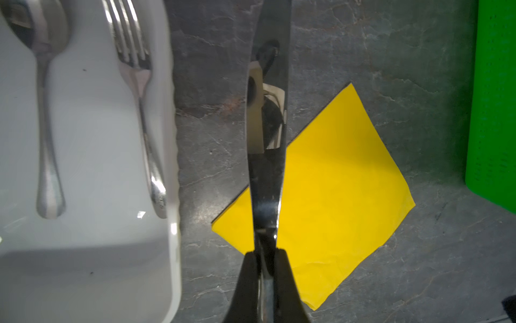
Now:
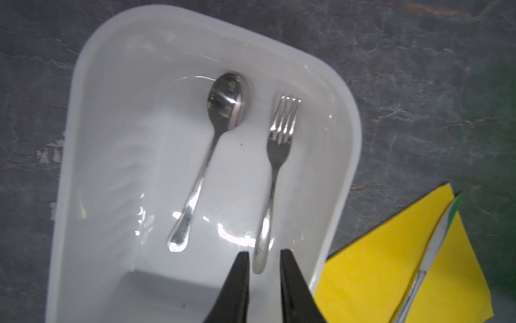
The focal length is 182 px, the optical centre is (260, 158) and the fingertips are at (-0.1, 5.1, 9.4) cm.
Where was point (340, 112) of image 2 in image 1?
out of view
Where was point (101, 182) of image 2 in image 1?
out of view
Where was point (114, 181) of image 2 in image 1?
out of view
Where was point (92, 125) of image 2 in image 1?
out of view
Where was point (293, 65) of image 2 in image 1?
out of view
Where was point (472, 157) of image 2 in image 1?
[366, 40]
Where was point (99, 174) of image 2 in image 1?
out of view
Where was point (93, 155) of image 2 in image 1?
out of view
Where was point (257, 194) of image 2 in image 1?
[131, 130]
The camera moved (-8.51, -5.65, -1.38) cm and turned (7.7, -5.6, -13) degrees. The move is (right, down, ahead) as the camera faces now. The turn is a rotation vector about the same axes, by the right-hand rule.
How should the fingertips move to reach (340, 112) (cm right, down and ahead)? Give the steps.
Match in image 1: out of view, so can't triangulate
Depth ≈ 11.6 cm
Right of the camera ≈ 5.1 cm
Down from the camera ≈ -2.7 cm
From the fingertips = (right, down, depth) - fingertips = (5.1, -2.7, 11.6) - (-0.1, 5.1, 9.4) = (5.2, -7.8, 2.2) cm
Between the fingers? no
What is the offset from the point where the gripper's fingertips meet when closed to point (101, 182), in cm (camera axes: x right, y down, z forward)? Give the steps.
Match in image 1: out of view, so can't triangulate
Depth ≈ 12.4 cm
Right of the camera ≈ -10.9 cm
Down from the camera ≈ 1.5 cm
From the fingertips = (right, down, depth) - fingertips = (-10.9, 1.5, 12.4) - (-0.1, 5.1, 9.4) = (-10.8, -3.6, 3.0) cm
Between the fingers? no
